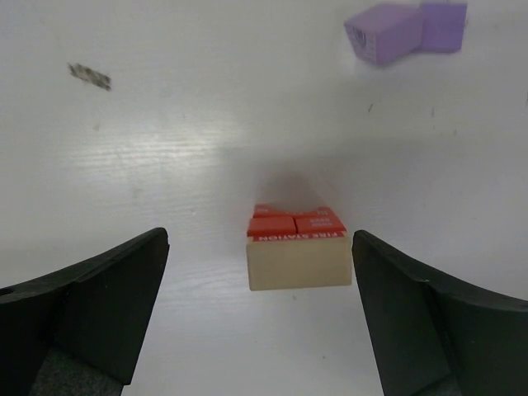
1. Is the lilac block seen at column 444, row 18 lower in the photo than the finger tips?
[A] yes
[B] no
B
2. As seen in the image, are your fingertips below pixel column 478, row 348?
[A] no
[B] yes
A
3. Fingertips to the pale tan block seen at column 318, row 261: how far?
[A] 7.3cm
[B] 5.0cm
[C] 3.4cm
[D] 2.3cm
B
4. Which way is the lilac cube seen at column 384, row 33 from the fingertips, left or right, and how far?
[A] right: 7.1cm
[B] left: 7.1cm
A
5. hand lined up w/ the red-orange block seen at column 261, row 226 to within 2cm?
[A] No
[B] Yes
A
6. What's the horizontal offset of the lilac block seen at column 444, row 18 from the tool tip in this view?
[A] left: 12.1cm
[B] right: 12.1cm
B
